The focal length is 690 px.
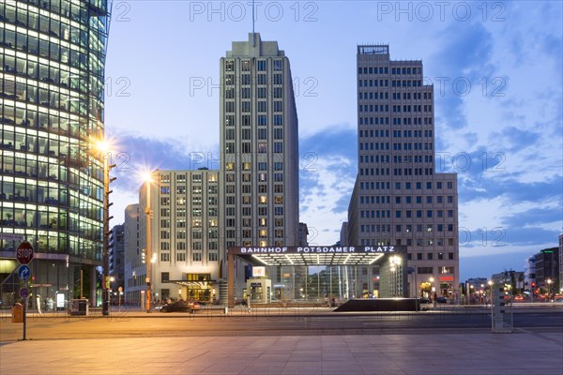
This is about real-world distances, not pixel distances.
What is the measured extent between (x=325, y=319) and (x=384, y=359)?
26.9 metres

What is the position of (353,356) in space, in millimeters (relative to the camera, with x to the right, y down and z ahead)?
(1874, 4422, 18016)

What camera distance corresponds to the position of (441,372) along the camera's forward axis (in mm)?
14586

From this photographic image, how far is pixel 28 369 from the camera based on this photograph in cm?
1606

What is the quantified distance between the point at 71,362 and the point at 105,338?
9.10 m

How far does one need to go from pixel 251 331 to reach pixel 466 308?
3853cm

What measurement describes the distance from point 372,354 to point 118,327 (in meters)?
20.4

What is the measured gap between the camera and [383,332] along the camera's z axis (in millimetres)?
28422

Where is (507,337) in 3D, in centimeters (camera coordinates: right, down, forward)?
(800, 531, 2447)

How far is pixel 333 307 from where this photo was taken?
76.4m

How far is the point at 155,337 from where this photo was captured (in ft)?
86.6

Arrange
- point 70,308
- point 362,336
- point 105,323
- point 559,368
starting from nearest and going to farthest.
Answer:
point 559,368, point 362,336, point 105,323, point 70,308

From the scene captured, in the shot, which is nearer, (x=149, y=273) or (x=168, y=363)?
(x=168, y=363)

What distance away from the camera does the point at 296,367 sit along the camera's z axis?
15953mm

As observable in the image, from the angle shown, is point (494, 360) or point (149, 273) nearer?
point (494, 360)

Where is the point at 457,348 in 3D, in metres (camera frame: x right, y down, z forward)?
(5.10, 4.66, 19.98)

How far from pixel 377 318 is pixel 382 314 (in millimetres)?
6143

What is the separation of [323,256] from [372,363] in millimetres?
61485

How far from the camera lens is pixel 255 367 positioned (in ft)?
51.7

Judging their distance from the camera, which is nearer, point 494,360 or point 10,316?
point 494,360

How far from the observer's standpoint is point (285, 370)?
15219 mm

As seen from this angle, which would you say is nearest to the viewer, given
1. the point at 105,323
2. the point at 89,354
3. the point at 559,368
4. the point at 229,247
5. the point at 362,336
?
the point at 559,368

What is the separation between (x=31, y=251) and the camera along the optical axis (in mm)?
25797
